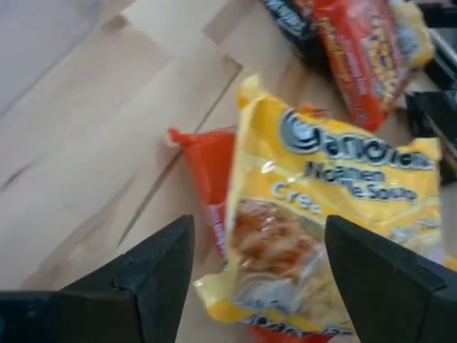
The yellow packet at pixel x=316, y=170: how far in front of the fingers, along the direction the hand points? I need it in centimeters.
About 4.5 cm
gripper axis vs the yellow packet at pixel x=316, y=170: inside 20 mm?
Nope
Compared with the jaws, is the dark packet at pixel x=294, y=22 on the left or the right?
Right
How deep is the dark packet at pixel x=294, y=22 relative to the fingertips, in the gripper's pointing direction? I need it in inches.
About 8.5 in
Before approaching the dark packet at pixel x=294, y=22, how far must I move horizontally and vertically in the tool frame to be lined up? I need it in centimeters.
Right: 4.5 cm, up: 9.0 cm
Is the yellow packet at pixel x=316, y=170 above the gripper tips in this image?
Yep
